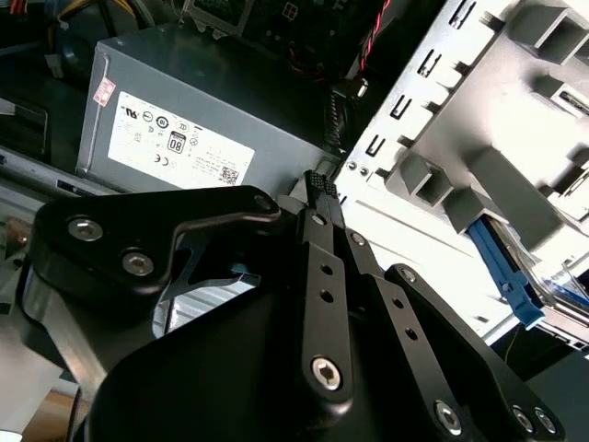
camera distance difference the surface at 180,17 vs the surface at 149,153 (millimeters) = 62
the surface at 25,146 z-depth (millimeters) = 210
lens-to-surface at 298,318 distance (millimeters) = 75
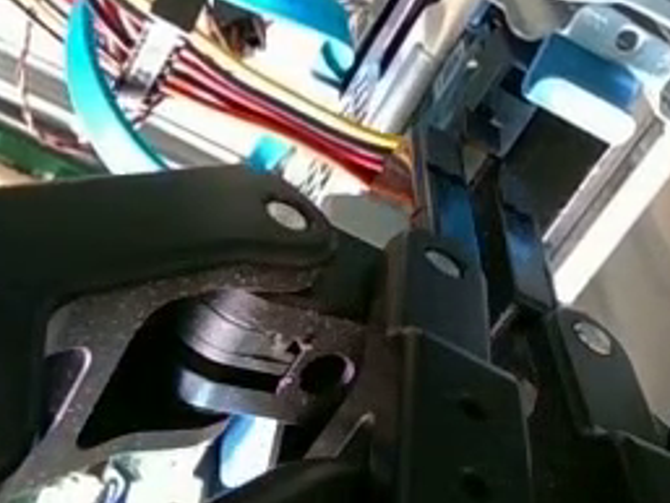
the surface at 233,407 z-depth (millimeters) = 112
lens-to-surface at 66,282 distance (millimeters) = 88
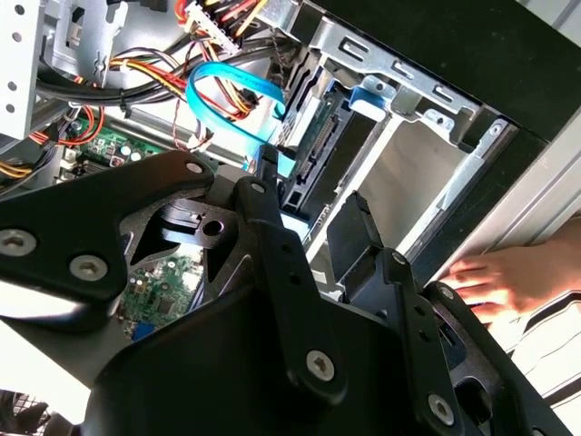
the surface at 566,100 z-depth (millimeters) = 155
lens-to-surface at 328,161 distance (millimeters) = 185
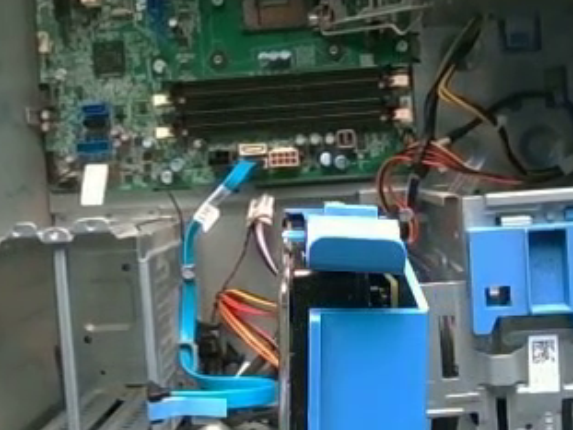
the surface at 139,366 z-depth (millimeters) = 497
lens-to-surface at 350,255 distance (millimeters) = 120
